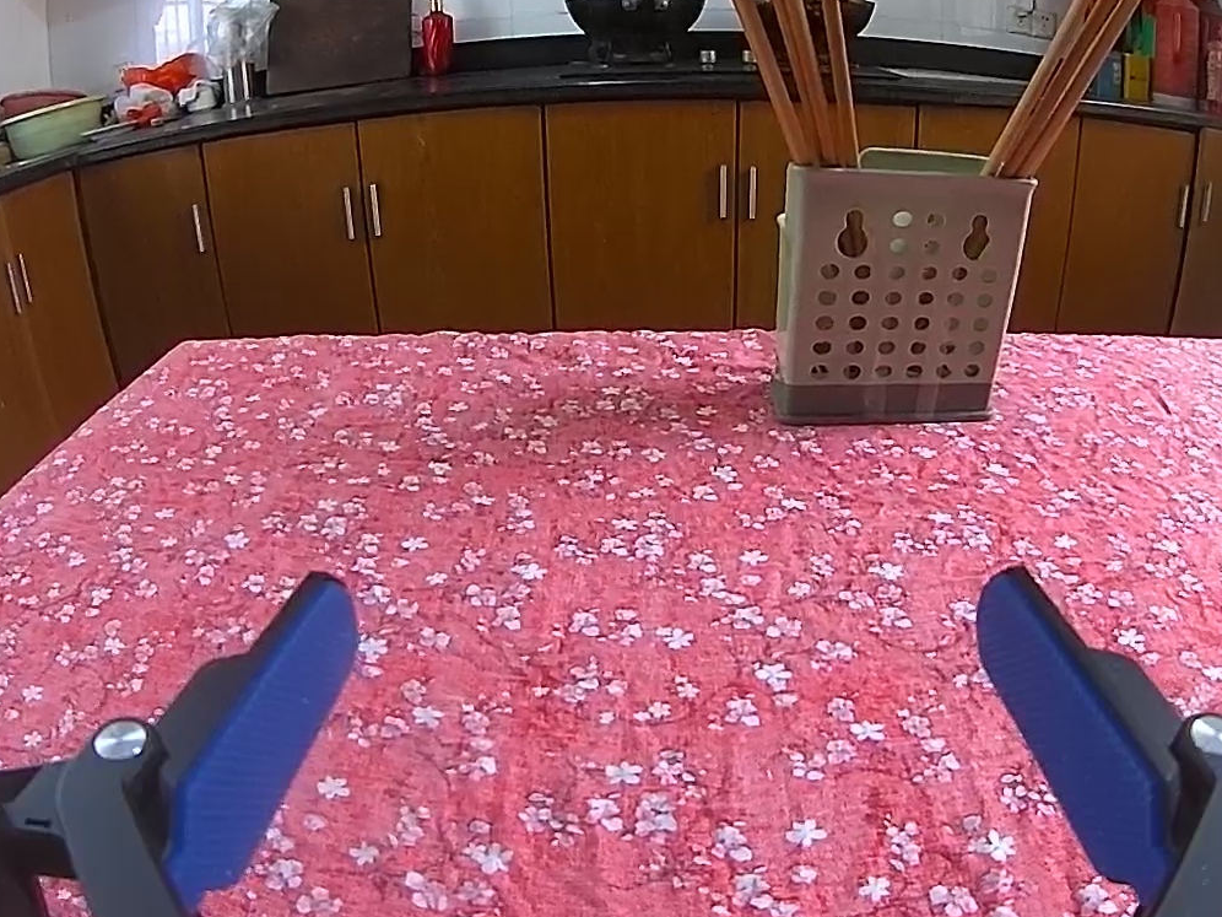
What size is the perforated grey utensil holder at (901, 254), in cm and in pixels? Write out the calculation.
Physical size ≈ 15.4 cm
Edge pixels: (897, 421), (909, 150)
Apparent size = √((909 − 897)² + (421 − 150)²) = 271 px
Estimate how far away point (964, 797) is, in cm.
19.0
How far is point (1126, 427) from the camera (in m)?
0.40
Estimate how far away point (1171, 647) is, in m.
0.23
